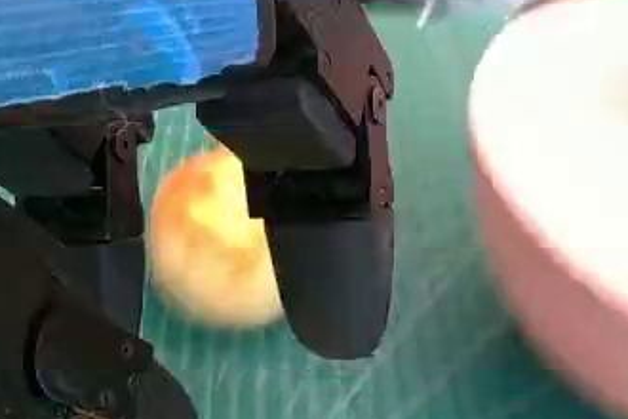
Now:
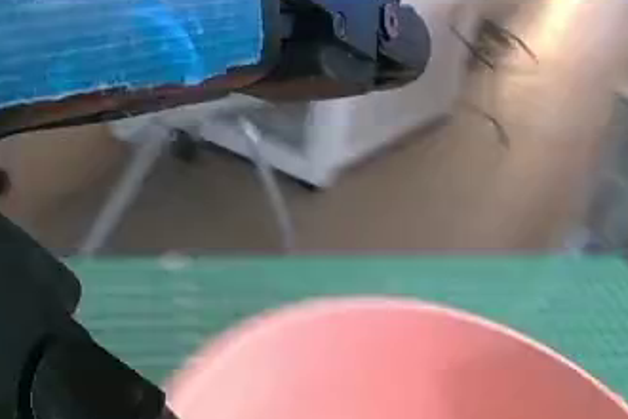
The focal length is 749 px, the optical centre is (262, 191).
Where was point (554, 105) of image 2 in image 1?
out of view
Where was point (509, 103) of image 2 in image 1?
out of view
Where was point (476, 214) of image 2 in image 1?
out of view
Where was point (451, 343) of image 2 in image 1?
out of view
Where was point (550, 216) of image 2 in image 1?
out of view
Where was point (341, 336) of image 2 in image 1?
out of view
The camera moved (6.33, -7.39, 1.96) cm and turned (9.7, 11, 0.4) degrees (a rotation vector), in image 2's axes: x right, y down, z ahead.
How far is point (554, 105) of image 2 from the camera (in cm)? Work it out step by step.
Match in image 1: out of view, so can't triangulate
Estimated depth ≈ 216.1 cm
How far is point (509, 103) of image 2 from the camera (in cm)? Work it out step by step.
Match in image 1: out of view, so can't triangulate
Estimated depth ≈ 212.6 cm
